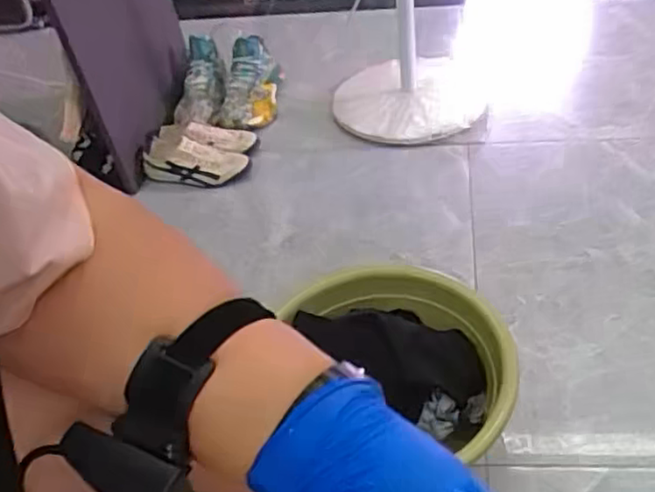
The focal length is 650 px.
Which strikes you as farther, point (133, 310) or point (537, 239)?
point (537, 239)

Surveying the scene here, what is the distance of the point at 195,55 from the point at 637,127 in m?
1.067

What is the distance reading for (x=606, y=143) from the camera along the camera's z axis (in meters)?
1.391

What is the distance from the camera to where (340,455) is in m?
0.320

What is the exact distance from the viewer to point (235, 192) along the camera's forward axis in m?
1.461

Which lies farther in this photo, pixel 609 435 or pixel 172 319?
pixel 609 435

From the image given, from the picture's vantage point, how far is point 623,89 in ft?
4.958

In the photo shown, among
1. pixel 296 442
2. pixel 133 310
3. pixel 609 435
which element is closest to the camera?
pixel 296 442

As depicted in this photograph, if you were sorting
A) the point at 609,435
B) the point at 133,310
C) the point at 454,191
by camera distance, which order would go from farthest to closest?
the point at 454,191, the point at 609,435, the point at 133,310

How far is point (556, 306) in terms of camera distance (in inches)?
43.43

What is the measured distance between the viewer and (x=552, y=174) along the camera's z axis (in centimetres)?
135.1

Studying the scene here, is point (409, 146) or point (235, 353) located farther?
point (409, 146)

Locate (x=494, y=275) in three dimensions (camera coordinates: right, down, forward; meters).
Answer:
(0.307, 0.055, 1.166)

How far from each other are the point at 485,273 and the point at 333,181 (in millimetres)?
440

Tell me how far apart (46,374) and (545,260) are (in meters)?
0.975

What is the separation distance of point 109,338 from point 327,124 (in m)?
1.256

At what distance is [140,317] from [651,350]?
900mm

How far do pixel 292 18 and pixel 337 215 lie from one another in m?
0.795

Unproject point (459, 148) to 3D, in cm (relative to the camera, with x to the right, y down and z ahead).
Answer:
(30.0, -22.1, 144.9)

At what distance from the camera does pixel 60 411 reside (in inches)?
17.17

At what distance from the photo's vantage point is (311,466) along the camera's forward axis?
322mm

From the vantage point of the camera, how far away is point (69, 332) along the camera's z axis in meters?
0.377

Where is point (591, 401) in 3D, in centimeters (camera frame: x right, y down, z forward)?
(41.1, 24.2, 97.5)
